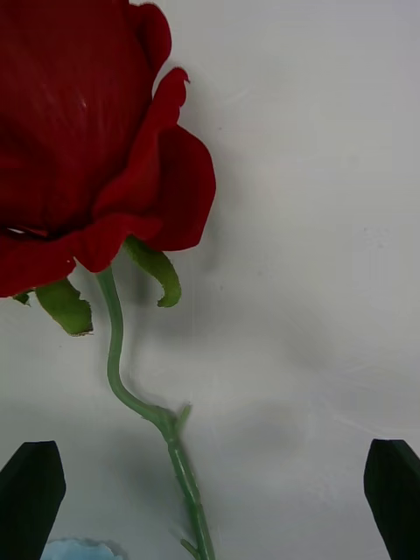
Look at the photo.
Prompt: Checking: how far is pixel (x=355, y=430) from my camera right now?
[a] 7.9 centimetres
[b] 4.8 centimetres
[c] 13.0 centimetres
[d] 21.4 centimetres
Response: c

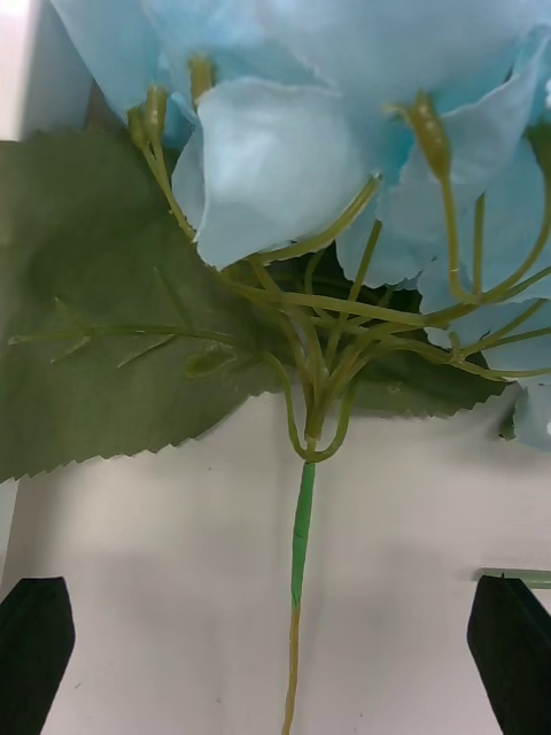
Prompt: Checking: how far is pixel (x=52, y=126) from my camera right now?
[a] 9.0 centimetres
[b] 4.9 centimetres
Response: a

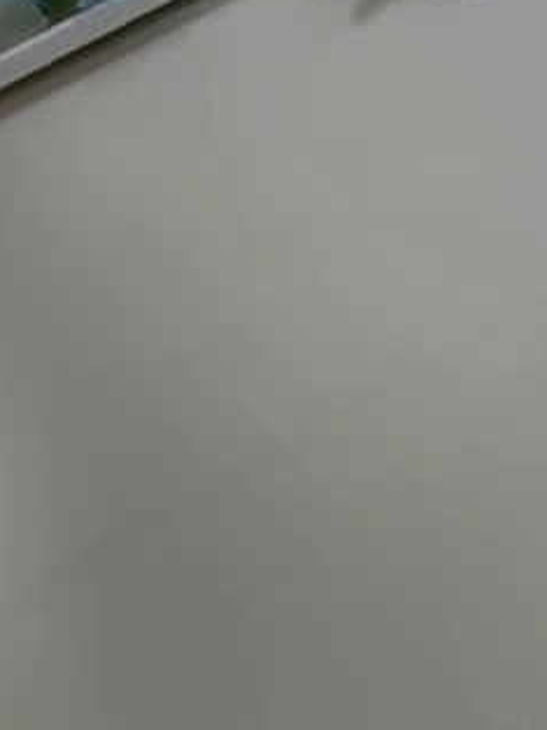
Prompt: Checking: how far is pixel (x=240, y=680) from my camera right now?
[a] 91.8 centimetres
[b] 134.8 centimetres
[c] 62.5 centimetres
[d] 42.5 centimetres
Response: d

